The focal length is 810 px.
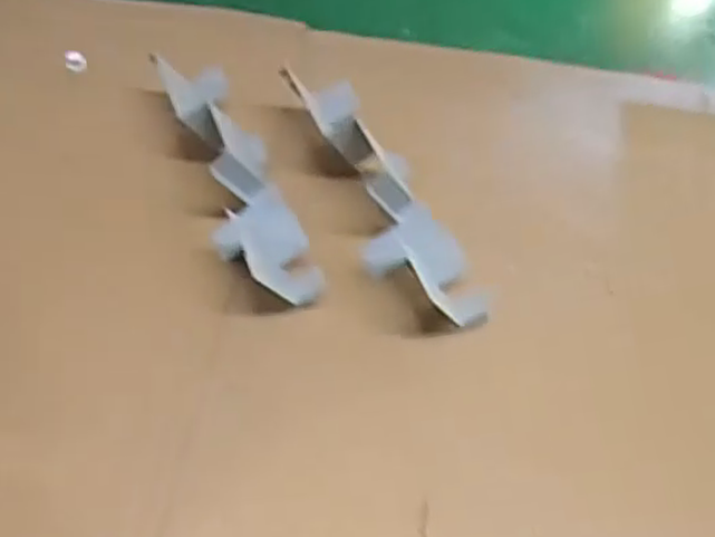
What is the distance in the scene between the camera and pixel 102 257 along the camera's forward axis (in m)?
0.790

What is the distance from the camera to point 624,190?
89.2cm

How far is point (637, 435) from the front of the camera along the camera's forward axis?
724 millimetres

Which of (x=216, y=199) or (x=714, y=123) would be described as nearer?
(x=216, y=199)

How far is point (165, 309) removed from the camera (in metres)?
0.778

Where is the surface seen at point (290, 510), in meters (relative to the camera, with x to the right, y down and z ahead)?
(-0.054, 0.193, 0.648)

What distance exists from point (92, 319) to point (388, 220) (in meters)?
0.304

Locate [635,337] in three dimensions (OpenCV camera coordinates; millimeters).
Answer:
(250, 63, 786)

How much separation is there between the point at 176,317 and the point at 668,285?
47.5 cm

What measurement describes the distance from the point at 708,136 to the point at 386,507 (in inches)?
23.20

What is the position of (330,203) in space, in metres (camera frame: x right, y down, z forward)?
(-0.028, -0.066, 0.830)

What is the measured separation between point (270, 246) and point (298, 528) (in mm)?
263

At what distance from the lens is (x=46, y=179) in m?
0.796

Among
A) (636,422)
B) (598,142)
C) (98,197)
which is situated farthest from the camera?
(598,142)

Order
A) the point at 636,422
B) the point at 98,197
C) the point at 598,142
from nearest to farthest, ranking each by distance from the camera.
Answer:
the point at 636,422 < the point at 98,197 < the point at 598,142

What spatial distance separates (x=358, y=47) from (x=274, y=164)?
0.574ft

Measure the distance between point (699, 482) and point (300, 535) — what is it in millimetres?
332

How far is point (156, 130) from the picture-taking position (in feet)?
2.733

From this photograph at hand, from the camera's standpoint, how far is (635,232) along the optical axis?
0.856 meters

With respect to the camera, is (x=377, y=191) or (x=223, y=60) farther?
(x=223, y=60)

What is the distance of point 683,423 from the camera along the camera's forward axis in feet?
2.415

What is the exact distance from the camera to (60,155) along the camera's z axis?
806 mm

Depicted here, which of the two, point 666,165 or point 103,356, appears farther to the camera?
point 666,165
